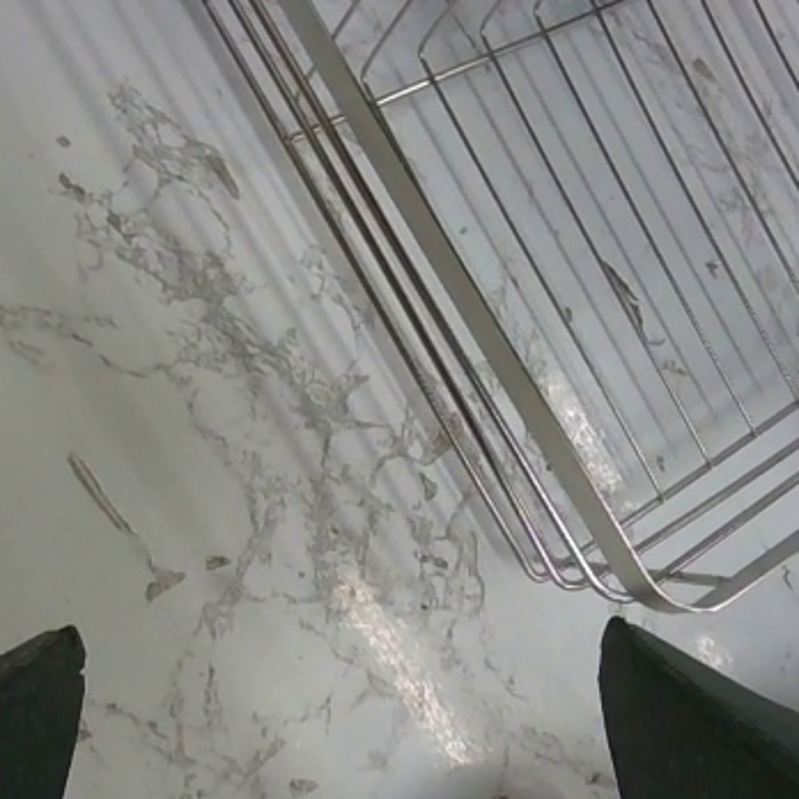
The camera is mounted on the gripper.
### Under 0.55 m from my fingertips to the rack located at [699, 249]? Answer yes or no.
yes

